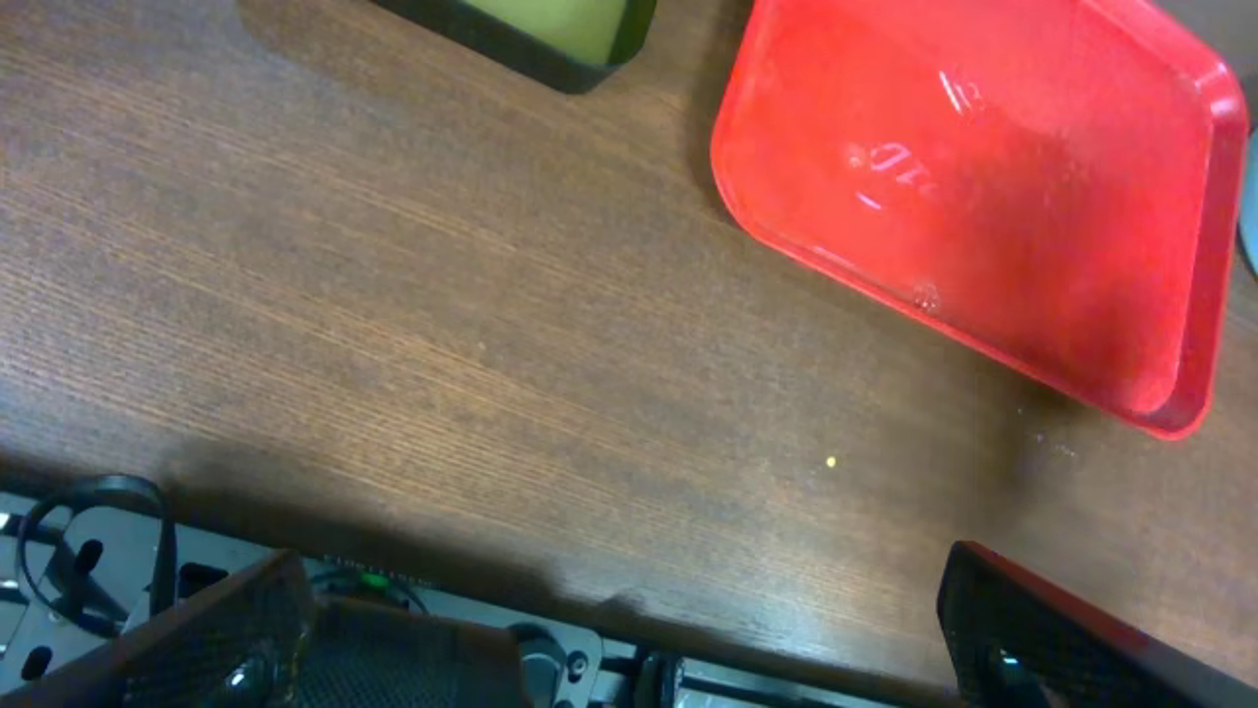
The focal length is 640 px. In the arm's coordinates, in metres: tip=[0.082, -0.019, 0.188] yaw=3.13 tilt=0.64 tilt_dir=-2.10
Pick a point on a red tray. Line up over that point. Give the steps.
Red tray: at (979, 148)
Spot straight below the gripper: (470, 470)
Offset right in the picture ≈ 0.314 m
Offset up in the picture ≈ 0.197 m
Picture right, in the arm's axes = (cos(yaw), sin(yaw)) = (cos(3.13), sin(3.13)) = (-1.000, 0.012)
Picture up, in the arm's axes = (-sin(yaw), cos(yaw)) = (-0.012, -1.000)
Move = offset right × picture right + offset up × picture up = 0.314 × (-1.000, 0.012) + 0.197 × (-0.012, -1.000) = (-0.316, -0.193) m
New position = tip + move = (0.082, -0.019) + (-0.316, -0.193) = (-0.234, -0.212) m
Length of the move = √((-0.316)² + (-0.193)²) = 0.370 m
Lined up to begin with (within 0.02 m)? 0.370 ≥ 0.02, so no
